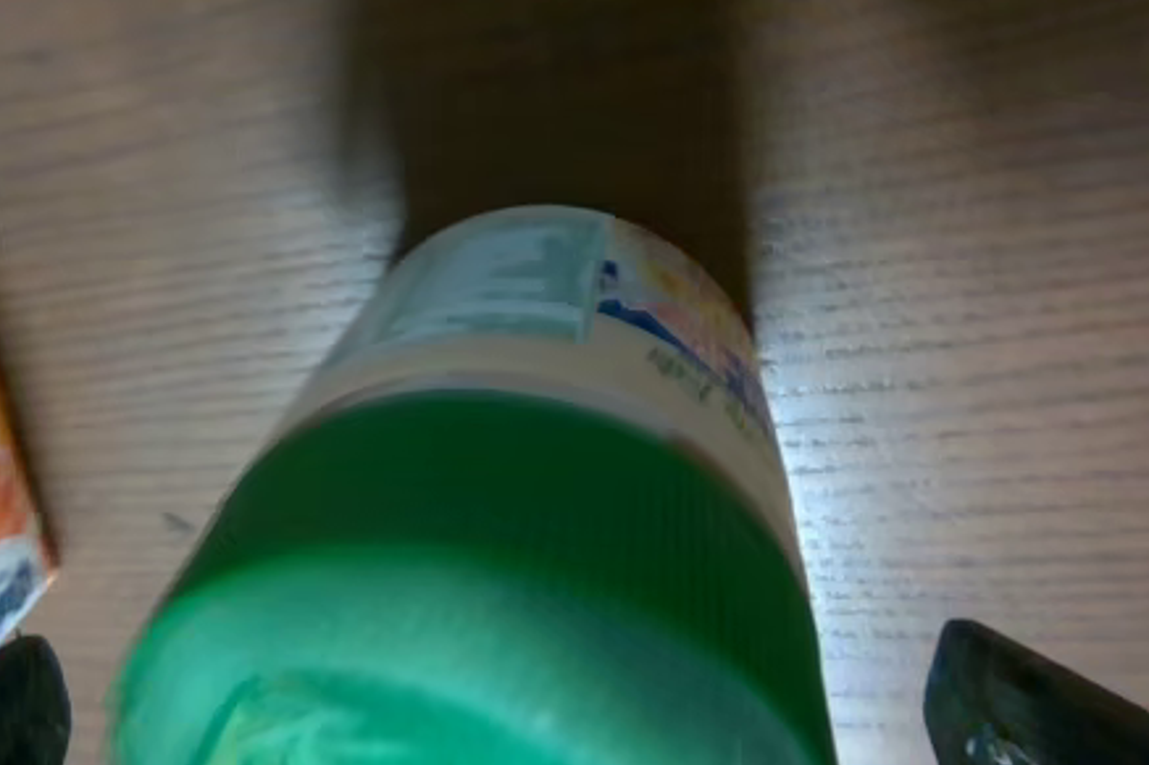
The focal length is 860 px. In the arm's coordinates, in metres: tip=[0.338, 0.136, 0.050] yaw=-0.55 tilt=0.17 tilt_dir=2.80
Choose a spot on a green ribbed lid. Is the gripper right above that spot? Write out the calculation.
Green ribbed lid: pixel (474, 671)
Going straight down, the gripper lands at: (544, 430)
Error right in the picture: about 0.004 m
Error up in the picture: about 0.028 m (measured in the arm's xy plane; from this camera angle, the point appears below the landing spot)
Picture right, in the arm's axes = (cos(yaw), sin(yaw)) = (cos(-0.55), sin(-0.55)) = (0.853, -0.523)
Picture up, in the arm's axes = (-sin(yaw), cos(yaw)) = (0.523, 0.853)
Move = error right * picture right + error up * picture up = 0.004 * (0.853, -0.523) + 0.028 * (0.523, 0.853) = (0.018, 0.022) m
Target = tip + move = (0.338, 0.136) + (0.018, 0.022) = (0.356, 0.158) m
Distance to move = sqrt(0.018^2 + 0.022^2) = 0.028 m
Lined up (within 0.02 m)? 0.028 >= 0.02, so no
